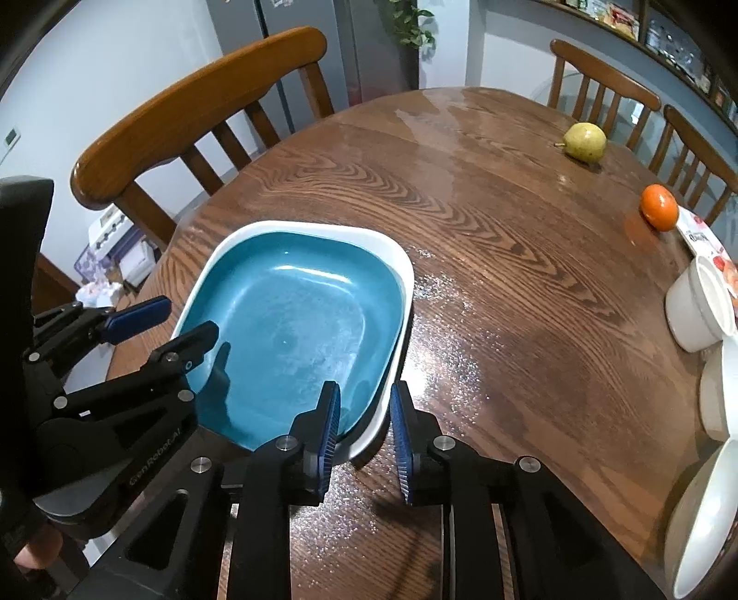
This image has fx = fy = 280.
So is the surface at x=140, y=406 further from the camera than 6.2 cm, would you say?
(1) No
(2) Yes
2
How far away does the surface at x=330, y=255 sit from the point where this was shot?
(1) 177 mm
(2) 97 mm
1
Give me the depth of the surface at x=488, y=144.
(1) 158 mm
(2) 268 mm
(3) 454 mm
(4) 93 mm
2
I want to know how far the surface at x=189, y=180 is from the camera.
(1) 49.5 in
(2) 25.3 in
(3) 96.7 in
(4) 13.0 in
1
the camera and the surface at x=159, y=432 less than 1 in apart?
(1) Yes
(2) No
2
